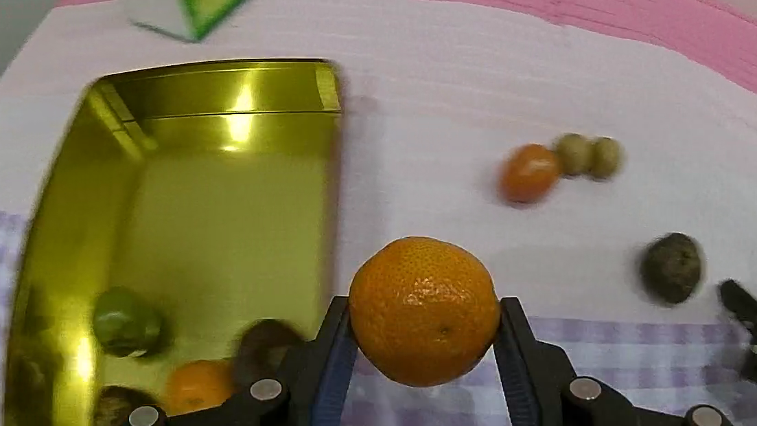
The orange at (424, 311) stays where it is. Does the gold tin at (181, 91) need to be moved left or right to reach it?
right
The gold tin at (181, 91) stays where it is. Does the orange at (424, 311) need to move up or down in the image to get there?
up
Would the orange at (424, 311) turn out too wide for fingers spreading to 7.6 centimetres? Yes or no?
no
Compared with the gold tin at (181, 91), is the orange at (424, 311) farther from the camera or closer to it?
closer
